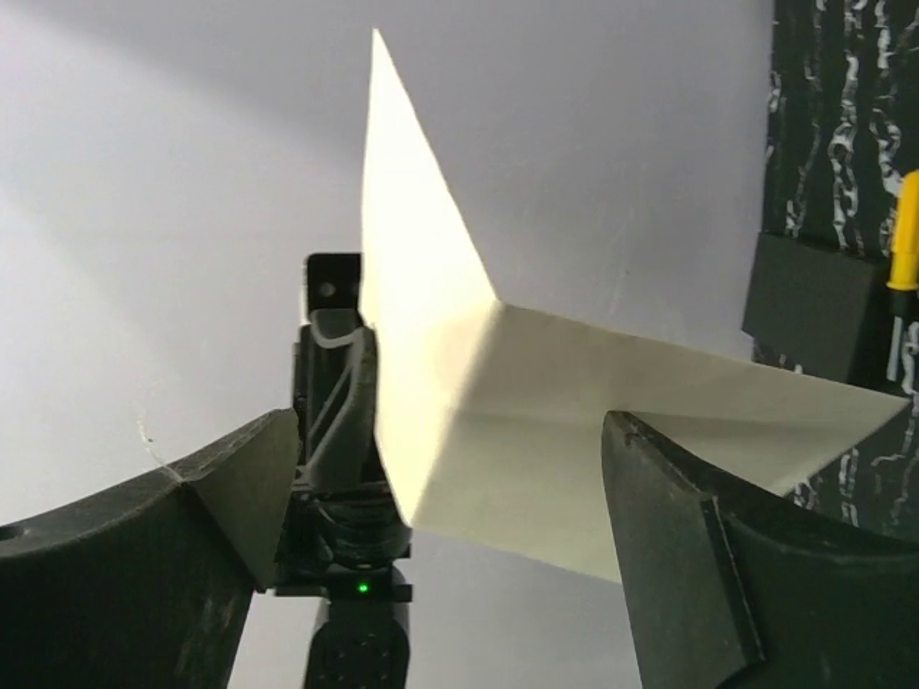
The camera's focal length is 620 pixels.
Q1. How far am I from the yellow-handled screwdriver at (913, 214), measured at the fingertips? A rough figure will do.
A1. That's about 17 inches.

Q2. The envelope is on the left or the right of the end effector?
A2. The answer is right.

